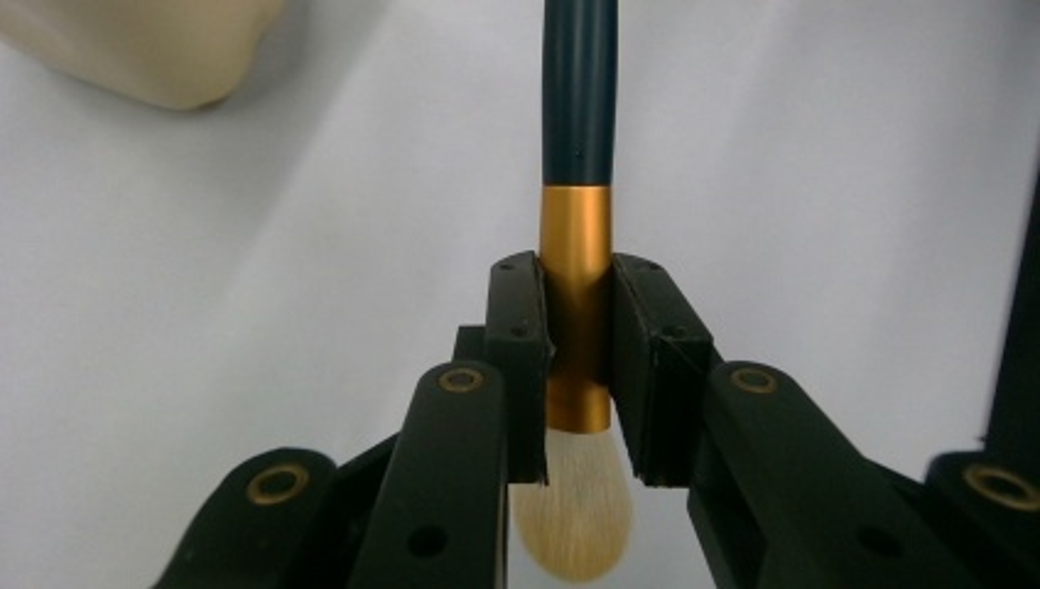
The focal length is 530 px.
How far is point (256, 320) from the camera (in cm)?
17.0
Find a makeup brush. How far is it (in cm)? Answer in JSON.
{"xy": [572, 514], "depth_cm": 9.2}
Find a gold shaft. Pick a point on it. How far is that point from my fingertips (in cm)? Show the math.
Where the fingertips would meet: at (567, 304), depth ≈ 11.2 cm
Gold shaft: at (575, 204), depth ≈ 8.2 cm
Forward = object depth - fingertip depth = 8.2 - 11.2 = -3.0 cm
Right of the fingertips ≈ -0.1 cm
Down from the fingertips ≈ -1.6 cm
Straight-line distance = √(forward² + right² + down²) = √((-3.0)² + (-0.1)² + (-1.6)²) = 3.4 cm
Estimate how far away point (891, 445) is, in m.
0.19
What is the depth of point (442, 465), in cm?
5.7
